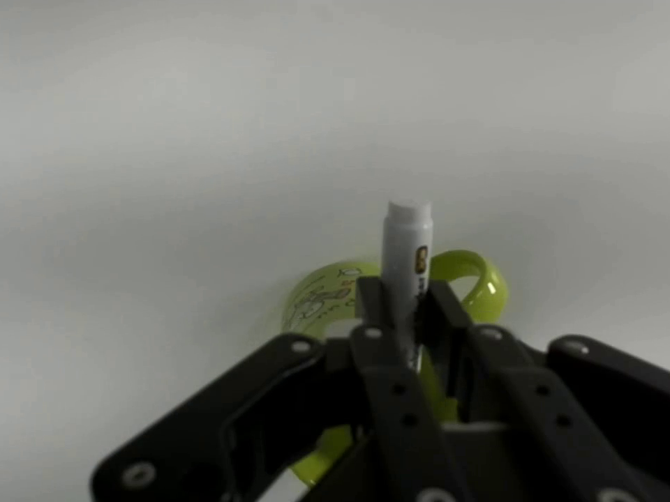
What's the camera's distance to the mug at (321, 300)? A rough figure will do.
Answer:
~254 millimeters
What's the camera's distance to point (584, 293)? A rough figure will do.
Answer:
~309 millimeters
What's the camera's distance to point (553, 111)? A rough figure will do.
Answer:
~280 millimeters
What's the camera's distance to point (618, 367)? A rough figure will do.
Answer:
~114 millimeters
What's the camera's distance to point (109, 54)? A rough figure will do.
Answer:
~252 millimeters
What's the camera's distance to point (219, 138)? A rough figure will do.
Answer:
~268 millimeters
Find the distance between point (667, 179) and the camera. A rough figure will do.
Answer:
~295 millimeters
